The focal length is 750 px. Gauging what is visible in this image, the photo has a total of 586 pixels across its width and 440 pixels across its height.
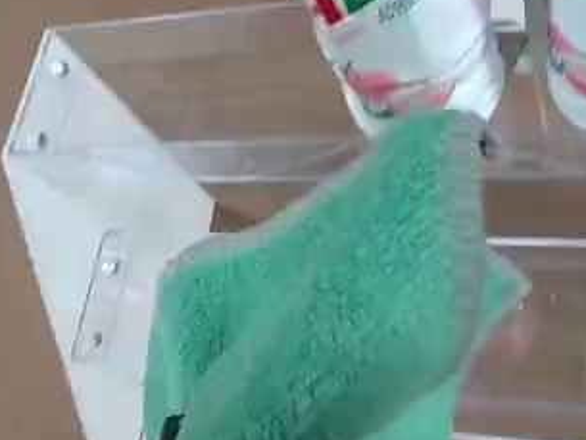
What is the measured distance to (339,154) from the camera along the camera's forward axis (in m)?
0.32

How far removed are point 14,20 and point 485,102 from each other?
1.980 feet

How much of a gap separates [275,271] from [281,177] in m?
0.19

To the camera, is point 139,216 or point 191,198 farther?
point 191,198

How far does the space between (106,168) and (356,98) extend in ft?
0.45

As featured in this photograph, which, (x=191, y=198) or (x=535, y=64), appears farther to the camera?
(x=191, y=198)

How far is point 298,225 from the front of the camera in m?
0.15

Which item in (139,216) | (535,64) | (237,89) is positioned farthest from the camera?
(139,216)

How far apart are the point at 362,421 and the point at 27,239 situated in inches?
11.59

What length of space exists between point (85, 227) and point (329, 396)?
1.056 ft

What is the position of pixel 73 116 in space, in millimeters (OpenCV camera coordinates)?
(-121, -57, 402)

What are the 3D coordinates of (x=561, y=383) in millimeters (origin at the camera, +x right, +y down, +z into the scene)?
(155, 94, 441)

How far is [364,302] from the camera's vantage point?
12.7 cm

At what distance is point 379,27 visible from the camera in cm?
24.4

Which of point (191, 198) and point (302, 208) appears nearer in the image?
point (302, 208)

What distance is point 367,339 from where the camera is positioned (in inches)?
4.92

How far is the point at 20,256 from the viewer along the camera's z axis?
613 mm

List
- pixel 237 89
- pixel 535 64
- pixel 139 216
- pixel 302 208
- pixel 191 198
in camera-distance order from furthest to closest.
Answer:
pixel 191 198 → pixel 139 216 → pixel 237 89 → pixel 535 64 → pixel 302 208

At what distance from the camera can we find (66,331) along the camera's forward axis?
40.6 cm

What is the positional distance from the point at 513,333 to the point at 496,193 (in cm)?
9.7

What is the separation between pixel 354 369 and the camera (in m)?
0.12

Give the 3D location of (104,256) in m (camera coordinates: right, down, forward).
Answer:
(-0.111, 0.021, 0.433)

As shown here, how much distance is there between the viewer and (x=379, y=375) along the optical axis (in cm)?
12.4
